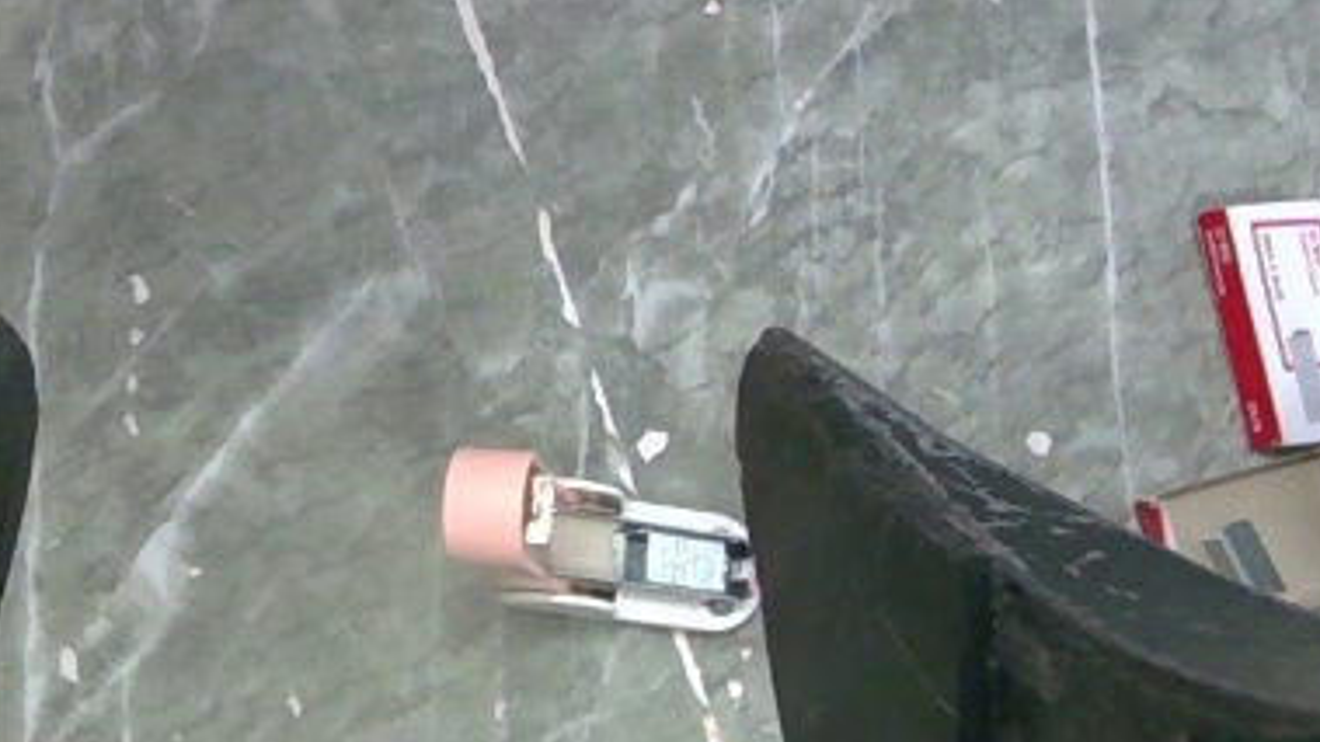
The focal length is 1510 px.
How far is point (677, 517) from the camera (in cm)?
34.8
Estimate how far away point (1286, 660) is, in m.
0.069
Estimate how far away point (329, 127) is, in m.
0.370
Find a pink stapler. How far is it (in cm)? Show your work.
Pixel: (593, 552)
Opposite edges: (577, 615), (617, 492)
Size in the image = √((617 - 577)² + (615 - 492)²) = 129 px
Actual size ≈ 2.9 cm
Depth = focal length · actual size / size in the image = 1510 · 2.9 / 129 = 33.9 cm
